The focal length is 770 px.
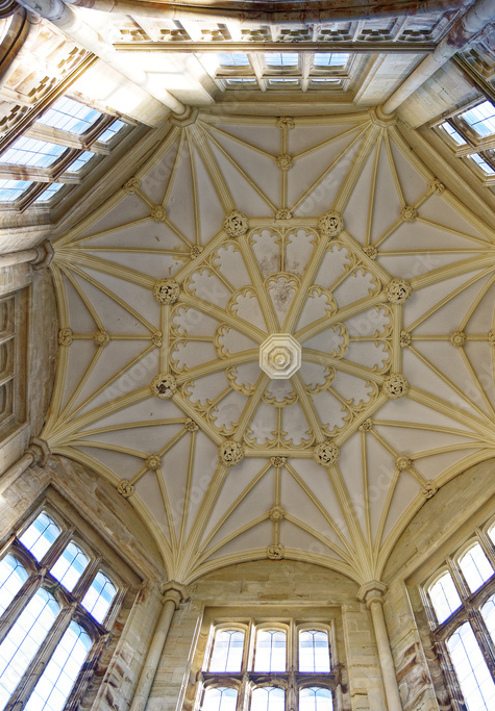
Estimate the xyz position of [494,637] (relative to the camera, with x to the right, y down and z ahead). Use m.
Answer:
(4.74, 5.42, 14.62)

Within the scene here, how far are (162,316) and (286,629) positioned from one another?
9231 mm

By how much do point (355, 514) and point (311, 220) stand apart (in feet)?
27.2

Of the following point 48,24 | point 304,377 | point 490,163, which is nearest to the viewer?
point 48,24

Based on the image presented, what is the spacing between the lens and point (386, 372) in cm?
2221

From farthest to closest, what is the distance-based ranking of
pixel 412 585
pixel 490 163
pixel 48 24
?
1. pixel 412 585
2. pixel 490 163
3. pixel 48 24

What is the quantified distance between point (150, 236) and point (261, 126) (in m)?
4.27

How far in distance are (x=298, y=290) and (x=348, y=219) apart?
2.60 m

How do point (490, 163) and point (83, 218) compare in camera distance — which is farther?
point (83, 218)

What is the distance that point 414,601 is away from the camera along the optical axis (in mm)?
17804

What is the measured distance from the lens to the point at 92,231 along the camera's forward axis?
1996 cm

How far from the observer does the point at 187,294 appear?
22186 mm

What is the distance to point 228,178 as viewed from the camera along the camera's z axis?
20638 millimetres

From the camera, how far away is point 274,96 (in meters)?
18.3

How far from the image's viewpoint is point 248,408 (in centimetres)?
2276

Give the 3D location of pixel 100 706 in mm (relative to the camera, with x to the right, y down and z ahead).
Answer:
(-2783, 6663, 14695)

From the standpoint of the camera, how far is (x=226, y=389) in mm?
22882

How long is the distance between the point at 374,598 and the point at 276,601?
8.03ft

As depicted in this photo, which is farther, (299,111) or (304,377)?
(304,377)

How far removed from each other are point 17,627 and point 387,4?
12549 millimetres

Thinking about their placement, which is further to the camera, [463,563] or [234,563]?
[234,563]

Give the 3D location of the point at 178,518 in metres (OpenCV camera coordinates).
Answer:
(-1.90, 4.53, 21.33)

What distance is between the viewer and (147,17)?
37.1 ft
